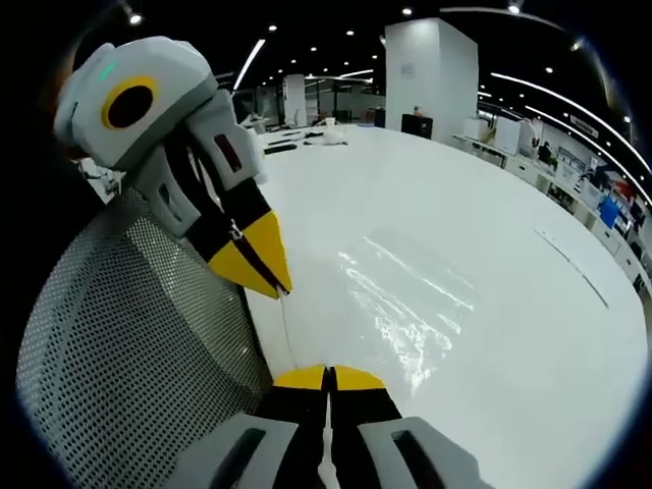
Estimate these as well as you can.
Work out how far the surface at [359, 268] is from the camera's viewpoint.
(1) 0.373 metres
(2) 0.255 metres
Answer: 2
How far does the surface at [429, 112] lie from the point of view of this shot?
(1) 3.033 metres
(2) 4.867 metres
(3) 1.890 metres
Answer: 3
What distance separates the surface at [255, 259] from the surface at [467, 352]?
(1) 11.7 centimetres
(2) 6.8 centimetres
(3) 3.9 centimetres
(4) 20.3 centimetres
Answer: 4
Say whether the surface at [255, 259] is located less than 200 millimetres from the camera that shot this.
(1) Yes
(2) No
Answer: 1
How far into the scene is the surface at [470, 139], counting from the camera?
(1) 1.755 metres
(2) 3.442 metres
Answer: 1
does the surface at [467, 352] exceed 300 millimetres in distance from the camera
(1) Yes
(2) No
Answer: 2
